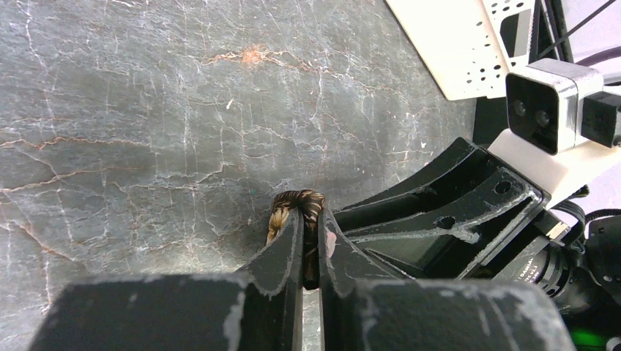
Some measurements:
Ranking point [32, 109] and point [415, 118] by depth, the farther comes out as point [415, 118].
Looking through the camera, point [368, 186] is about 285 mm away.
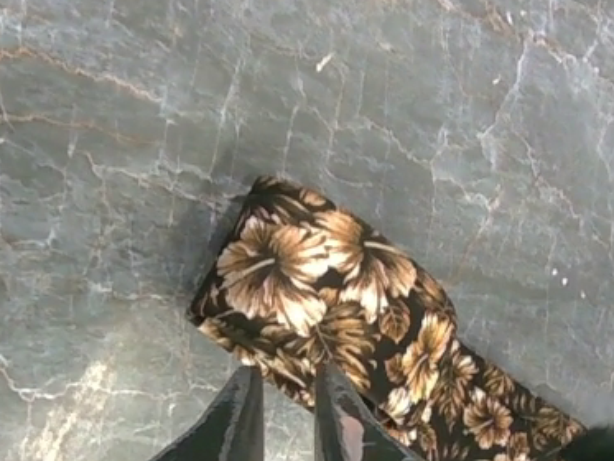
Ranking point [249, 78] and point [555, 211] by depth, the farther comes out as point [555, 211].
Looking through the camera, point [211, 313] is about 181 mm away.
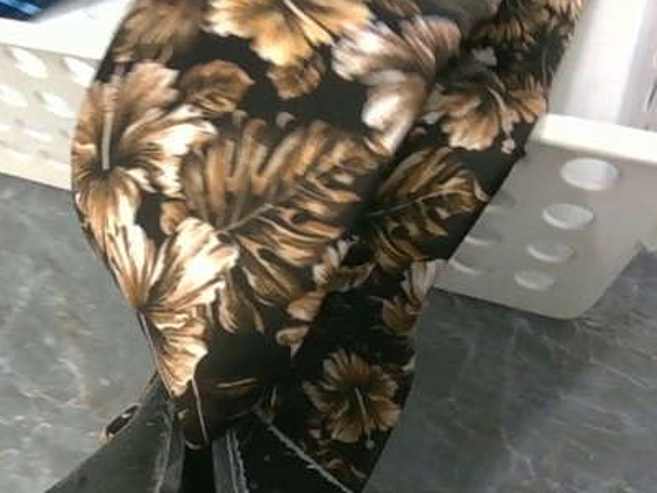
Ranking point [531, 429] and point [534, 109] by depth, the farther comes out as point [531, 429].
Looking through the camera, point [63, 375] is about 193 mm away.
